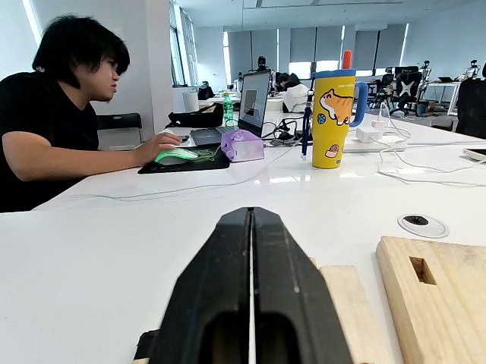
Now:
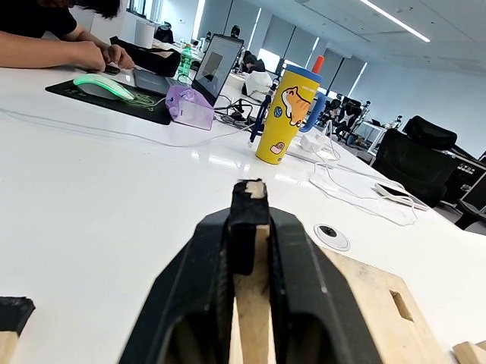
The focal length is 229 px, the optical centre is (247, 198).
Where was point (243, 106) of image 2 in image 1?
[287, 124]
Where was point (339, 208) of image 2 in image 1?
[423, 191]
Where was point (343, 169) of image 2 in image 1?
[418, 146]
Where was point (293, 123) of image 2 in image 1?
[341, 123]
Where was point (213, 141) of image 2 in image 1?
[269, 166]
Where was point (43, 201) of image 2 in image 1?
[159, 256]
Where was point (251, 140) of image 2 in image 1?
[304, 153]
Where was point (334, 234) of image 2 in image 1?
[425, 222]
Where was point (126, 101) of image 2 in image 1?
[193, 161]
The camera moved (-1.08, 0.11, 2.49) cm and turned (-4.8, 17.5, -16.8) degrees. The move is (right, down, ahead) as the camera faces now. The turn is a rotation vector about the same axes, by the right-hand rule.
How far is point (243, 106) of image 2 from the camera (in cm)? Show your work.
Match in image 1: (287, 124)
Lens distortion: small
Corrected for the turn = (287, 124) rotated by (4.8, -17.5, 16.8) degrees = (240, 109)
Disparity in x = 240 - 243 = -3 px, too small to triangulate
Depth: about 94.2 cm
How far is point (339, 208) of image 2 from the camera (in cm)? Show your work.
Match in image 1: (423, 191)
Lens distortion: small
Corrected for the turn = (423, 191) rotated by (4.8, -17.5, 16.8) degrees = (329, 208)
Disparity in x = 329 - 339 = -10 px
Pixels from centre = 329 - 247 = 82 px
Depth = (focal length * move right - pixels from centre * move ahead) / disparity = (229 * (-1.08) - 82 * 2.49) / (-10) = (-247.32 - 204.18) / (-10) = -451.5 / (-10) = 45.1 cm
